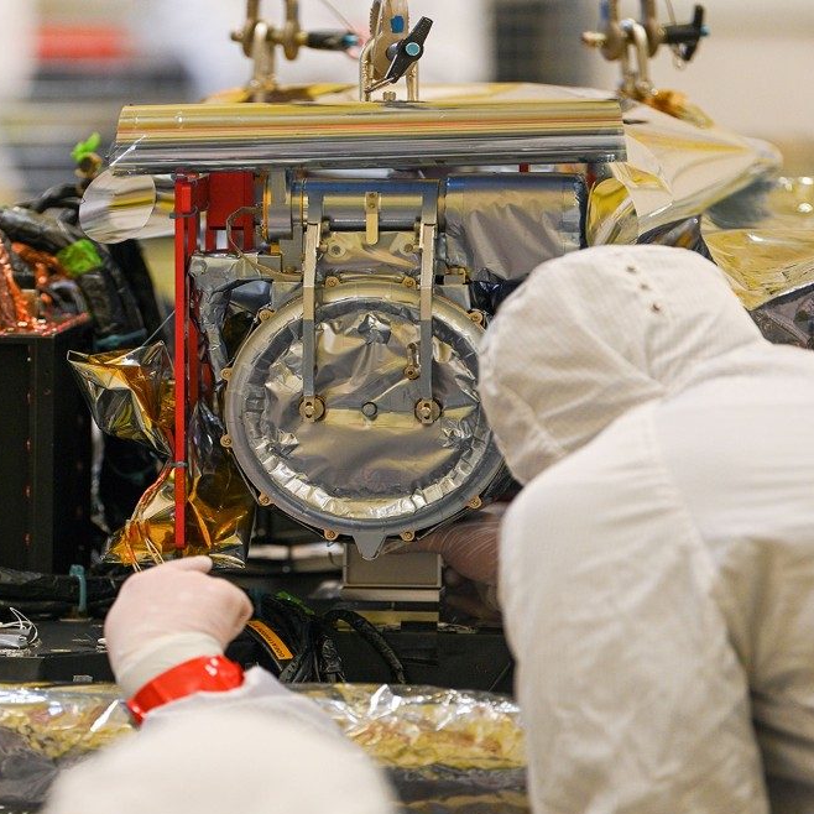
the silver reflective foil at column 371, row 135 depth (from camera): 9.4ft.
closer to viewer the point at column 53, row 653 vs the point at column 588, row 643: The point at column 588, row 643.
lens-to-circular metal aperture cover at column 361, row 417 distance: 9.4ft.
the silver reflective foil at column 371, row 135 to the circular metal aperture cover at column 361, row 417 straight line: 0.9ft.
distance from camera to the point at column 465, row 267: 9.5ft.
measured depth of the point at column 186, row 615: 8.7ft.
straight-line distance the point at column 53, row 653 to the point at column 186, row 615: 0.8ft.
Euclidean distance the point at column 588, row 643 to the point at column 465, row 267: 2.2ft.
